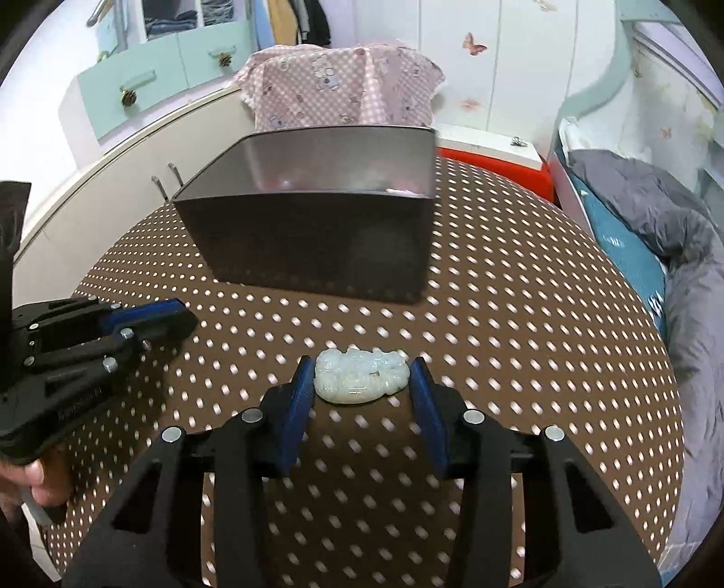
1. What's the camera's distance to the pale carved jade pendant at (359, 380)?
11.8 centimeters
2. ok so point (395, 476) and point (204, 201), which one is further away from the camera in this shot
point (204, 201)
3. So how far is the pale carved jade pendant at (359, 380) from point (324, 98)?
92.3 centimeters
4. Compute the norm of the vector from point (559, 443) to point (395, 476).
6.8 centimeters
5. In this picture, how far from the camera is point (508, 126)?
113.4 centimeters
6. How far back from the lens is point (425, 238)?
11.6 centimeters
